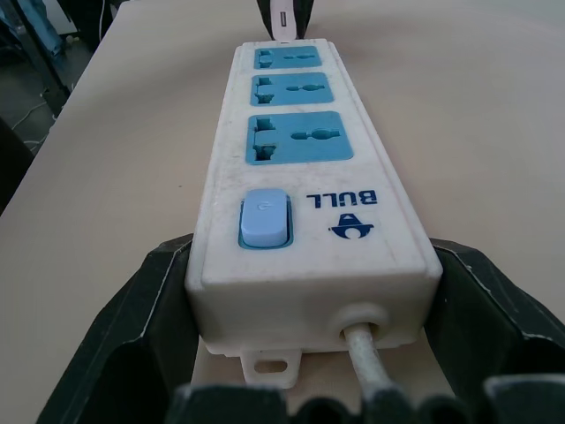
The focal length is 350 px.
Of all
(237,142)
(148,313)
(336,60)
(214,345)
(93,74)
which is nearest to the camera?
(148,313)

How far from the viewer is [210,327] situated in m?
0.08

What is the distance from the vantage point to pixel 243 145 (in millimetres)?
109

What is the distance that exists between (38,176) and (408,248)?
18.1 cm

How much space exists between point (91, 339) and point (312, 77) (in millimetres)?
128

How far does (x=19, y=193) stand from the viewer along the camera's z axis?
16.4 cm

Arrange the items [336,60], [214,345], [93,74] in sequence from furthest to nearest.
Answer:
[93,74] > [336,60] > [214,345]

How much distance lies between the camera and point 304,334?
0.08m

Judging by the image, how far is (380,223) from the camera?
8.0 centimetres

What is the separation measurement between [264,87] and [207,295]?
3.86 inches

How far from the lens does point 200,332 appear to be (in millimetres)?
79

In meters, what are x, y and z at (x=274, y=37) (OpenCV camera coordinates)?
(-0.003, -0.111, 0.220)

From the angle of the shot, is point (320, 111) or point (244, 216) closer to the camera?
point (244, 216)

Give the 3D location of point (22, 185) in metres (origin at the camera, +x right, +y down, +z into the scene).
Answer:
(-0.125, -0.013, 0.168)

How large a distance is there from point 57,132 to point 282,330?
196 millimetres

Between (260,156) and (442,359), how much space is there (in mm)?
74

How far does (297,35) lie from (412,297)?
19.8 cm

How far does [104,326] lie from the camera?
0.197 ft

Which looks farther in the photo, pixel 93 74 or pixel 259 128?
pixel 93 74

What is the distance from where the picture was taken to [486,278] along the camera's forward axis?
2.59 inches

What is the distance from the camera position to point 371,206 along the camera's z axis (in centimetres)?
8.4

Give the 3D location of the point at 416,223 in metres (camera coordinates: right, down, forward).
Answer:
(0.031, 0.003, 0.079)

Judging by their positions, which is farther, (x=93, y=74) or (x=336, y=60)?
(x=93, y=74)
